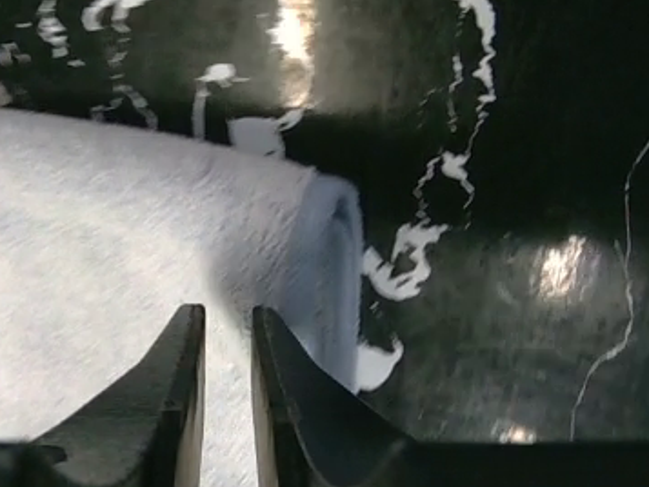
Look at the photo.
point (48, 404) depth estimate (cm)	22.1
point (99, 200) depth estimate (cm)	17.5
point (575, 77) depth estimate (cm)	13.8
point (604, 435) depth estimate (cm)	17.1
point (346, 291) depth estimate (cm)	16.6
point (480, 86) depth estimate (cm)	14.4
